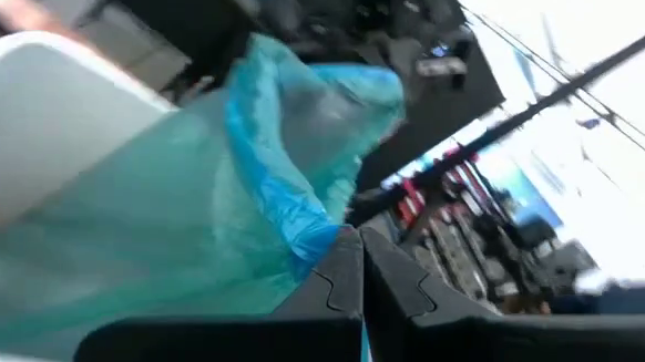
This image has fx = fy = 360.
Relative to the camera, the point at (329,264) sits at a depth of 7.7 centimetres.
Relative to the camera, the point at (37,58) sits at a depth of 19.3 centimetres.
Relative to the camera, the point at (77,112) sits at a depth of 22.4 centimetres.
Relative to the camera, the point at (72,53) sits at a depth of 20.4 centimetres.
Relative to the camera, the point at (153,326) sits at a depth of 3.5 centimetres.
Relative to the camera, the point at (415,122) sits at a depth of 306.2 centimetres.
